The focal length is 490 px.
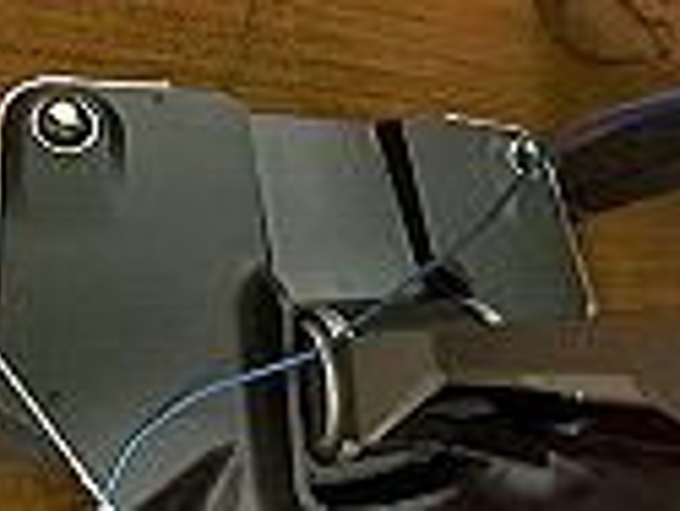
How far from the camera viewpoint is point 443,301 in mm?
441

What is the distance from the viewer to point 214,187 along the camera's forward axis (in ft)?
1.505

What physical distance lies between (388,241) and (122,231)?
293 millimetres

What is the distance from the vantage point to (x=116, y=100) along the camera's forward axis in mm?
440

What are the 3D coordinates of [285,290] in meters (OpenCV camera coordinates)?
(-0.051, 0.033, 0.461)

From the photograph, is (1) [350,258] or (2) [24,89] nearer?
(2) [24,89]

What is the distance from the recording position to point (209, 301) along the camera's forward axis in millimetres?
433

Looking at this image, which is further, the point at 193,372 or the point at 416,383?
the point at 193,372

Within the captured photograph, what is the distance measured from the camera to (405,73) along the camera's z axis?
917 mm

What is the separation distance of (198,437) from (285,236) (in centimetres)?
20.9

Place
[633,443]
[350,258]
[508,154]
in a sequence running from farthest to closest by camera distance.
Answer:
[508,154] → [350,258] → [633,443]

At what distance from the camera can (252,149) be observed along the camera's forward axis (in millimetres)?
480

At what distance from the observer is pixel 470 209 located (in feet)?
2.036

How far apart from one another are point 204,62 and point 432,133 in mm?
394

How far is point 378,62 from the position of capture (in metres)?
0.905

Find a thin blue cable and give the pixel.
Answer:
[269, 372]

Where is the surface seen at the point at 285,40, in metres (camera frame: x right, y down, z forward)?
(-0.094, -0.369, 0.843)

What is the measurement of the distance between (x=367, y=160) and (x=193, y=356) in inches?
12.63
